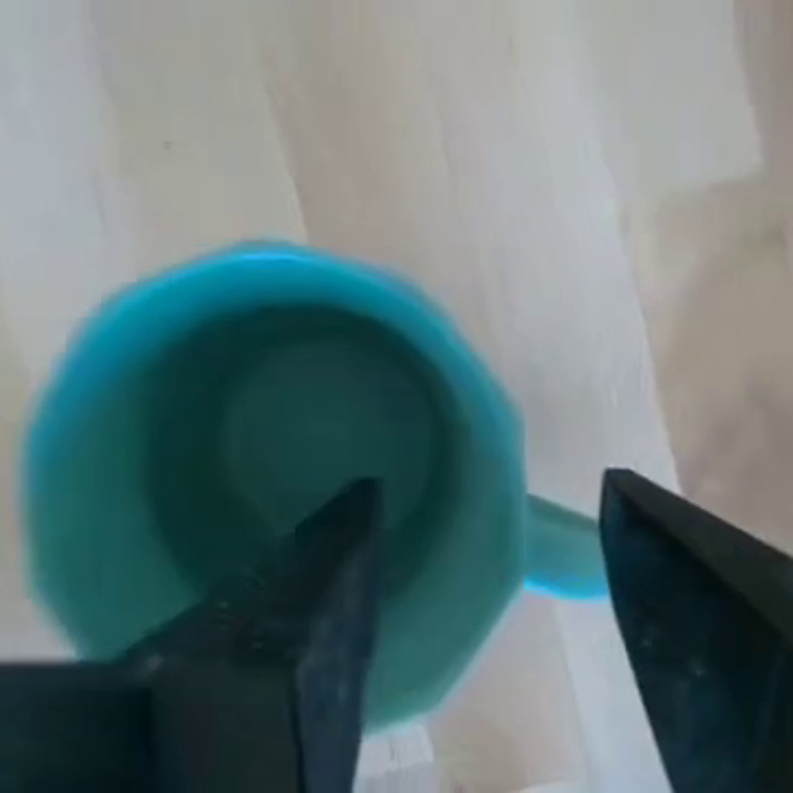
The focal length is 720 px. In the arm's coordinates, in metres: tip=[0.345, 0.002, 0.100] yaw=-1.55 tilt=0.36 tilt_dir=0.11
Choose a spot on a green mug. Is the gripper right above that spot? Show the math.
Green mug: pixel (269, 377)
Spot straight below the gripper: (485, 503)
Offset right in the picture: about -0.057 m
Offset up in the picture: about 0.025 m
Picture right, in the arm's axes = (cos(yaw), sin(yaw)) = (cos(-1.55), sin(-1.55)) = (0.021, -1.000)
Picture up, in the arm's axes = (-sin(yaw), cos(yaw)) = (1.000, 0.021)
Move = offset right * picture right + offset up * picture up = -0.057 * (0.021, -1.000) + 0.025 * (1.000, 0.021) = (0.024, 0.058) m
Target = tip + move = (0.345, 0.002) + (0.024, 0.058) = (0.369, 0.060) m
Length of the move = sqrt(0.024^2 + 0.058^2) = 0.063 m
Lined up (within 0.02 m)? 0.063 >= 0.02, so no
